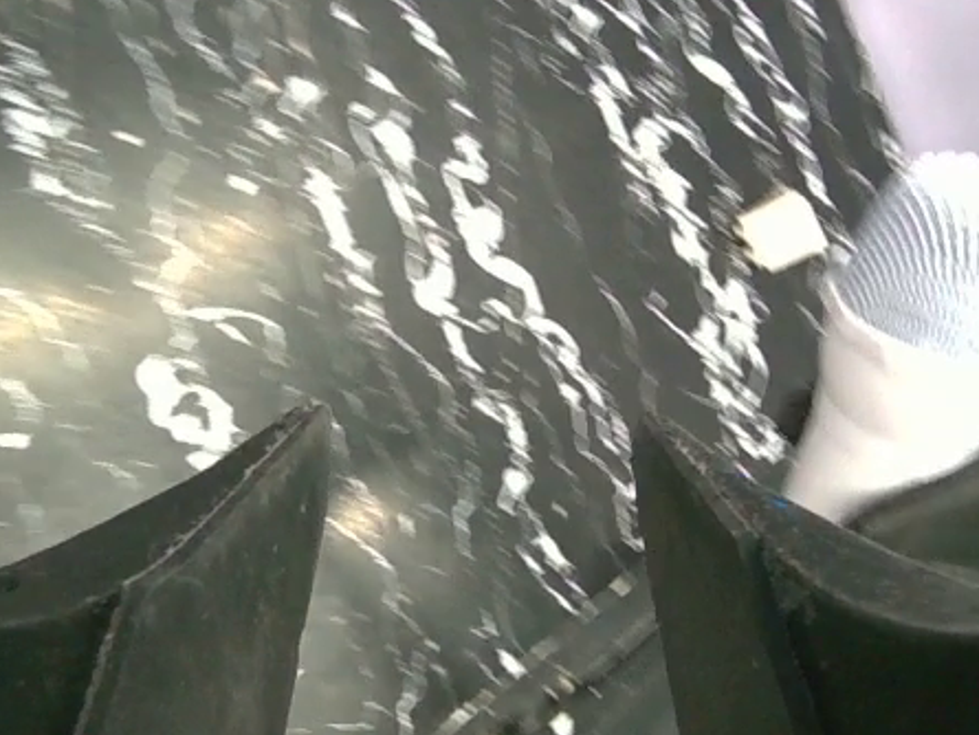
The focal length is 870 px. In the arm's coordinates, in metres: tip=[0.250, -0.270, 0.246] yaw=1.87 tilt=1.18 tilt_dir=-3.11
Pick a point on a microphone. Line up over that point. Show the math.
Microphone: at (958, 295)
Where the gripper would land: (159, 480)
Offset right in the image ≈ 0.079 m
Offset up in the image ≈ 0.027 m
Image right, in the arm's axes = (cos(yaw), sin(yaw)) = (cos(1.87), sin(1.87)) = (-0.295, 0.956)
Image up, in the arm's axes = (-sin(yaw), cos(yaw)) = (-0.956, -0.295)
Move = offset right * image right + offset up * image up = 0.079 * (-0.295, 0.956) + 0.027 * (-0.956, -0.295) = (-0.049, 0.068) m
Target = tip + move = (0.250, -0.270) + (-0.049, 0.068) = (0.201, -0.202) m
Distance to move = sqrt((-0.049)^2 + 0.068^2) = 0.084 m
Lined up already (within 0.02 m)? 0.084 >= 0.02, so no
